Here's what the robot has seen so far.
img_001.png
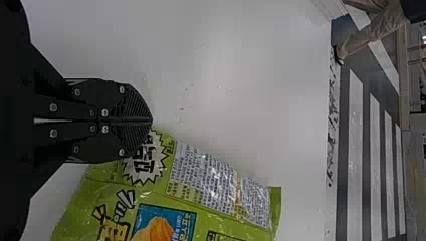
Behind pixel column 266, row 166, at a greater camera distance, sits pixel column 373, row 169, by 9.8 ft.
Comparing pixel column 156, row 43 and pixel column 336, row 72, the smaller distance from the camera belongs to pixel column 156, row 43.
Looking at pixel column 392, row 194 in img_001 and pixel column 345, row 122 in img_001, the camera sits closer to pixel column 345, row 122 in img_001.
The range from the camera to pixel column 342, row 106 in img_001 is 8.8 ft.
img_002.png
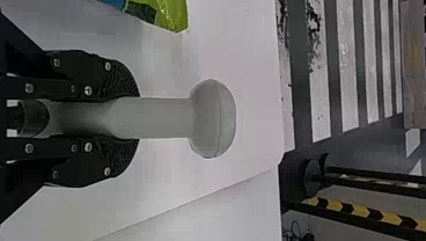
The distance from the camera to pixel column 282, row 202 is 4.7 ft.
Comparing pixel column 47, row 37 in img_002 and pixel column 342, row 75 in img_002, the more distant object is pixel column 342, row 75 in img_002.
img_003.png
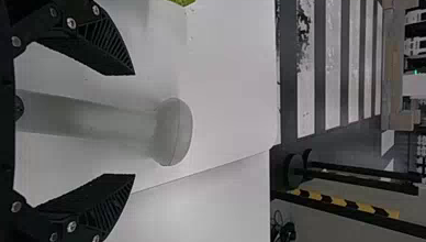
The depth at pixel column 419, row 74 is 21.4 ft.
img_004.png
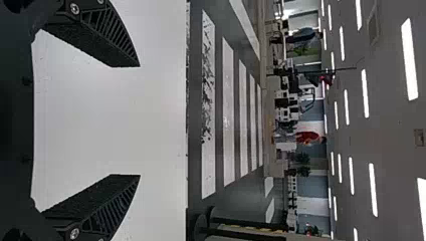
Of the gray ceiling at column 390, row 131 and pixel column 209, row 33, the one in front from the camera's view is pixel column 209, row 33.
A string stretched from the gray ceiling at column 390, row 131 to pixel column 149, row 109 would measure 16.7 ft.
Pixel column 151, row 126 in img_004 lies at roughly 1.6 ft from the camera.
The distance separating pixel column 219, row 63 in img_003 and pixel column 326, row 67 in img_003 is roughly 9.1 ft.
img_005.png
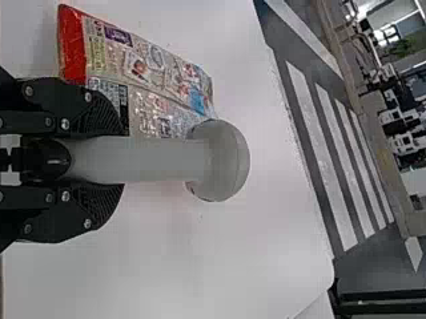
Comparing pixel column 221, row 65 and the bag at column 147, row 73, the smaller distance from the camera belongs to the bag at column 147, row 73.
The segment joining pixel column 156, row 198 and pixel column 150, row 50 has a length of 0.5 ft.
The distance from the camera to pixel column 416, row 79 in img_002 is 18.1 ft.
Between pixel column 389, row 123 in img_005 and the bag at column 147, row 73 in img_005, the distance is 30.8 ft.
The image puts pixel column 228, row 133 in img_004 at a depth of 11.2 ft.
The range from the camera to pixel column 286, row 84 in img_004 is 29.4 ft.
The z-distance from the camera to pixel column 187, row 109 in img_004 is 7.2 ft.
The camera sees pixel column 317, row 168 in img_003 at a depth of 8.4 ft.
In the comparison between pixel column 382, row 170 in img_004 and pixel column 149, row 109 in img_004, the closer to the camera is pixel column 149, row 109 in img_004.
